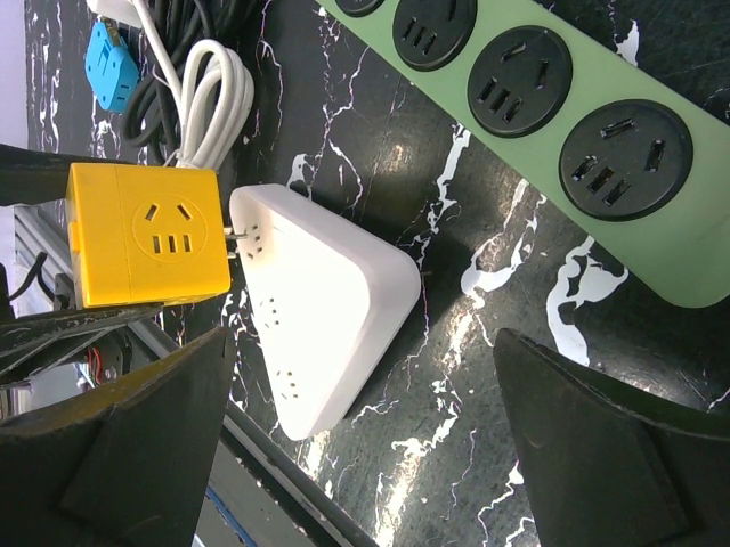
**A laser rangefinder at the camera fires one pulse that strikes both the green power strip and the white triangular socket adapter. Does the reflection off the green power strip come back earlier? Return JSON.**
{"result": "yes"}

**Splitting the image with a vertical line between the yellow plug and the white triangular socket adapter, is the yellow plug in the left or right part? Return JSON.**
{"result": "left"}

**In the picture, is moving to the yellow plug from the centre a move towards or away from the right edge? Return JSON.**
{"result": "away from"}

**From the camera's view, the space between the white triangular socket adapter and the green power strip lies on which side of the white triangular socket adapter, right or left? Return JSON.**
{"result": "right"}

**Which side border of the image, left or right, has more space between it and the green power strip? Return JSON.**
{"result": "left"}

